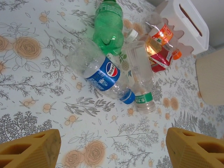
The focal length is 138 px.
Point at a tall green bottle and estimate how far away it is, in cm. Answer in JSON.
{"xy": [109, 28], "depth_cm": 25.6}
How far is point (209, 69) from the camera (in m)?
0.506
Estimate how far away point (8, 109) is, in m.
0.199
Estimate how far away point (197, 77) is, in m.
0.544
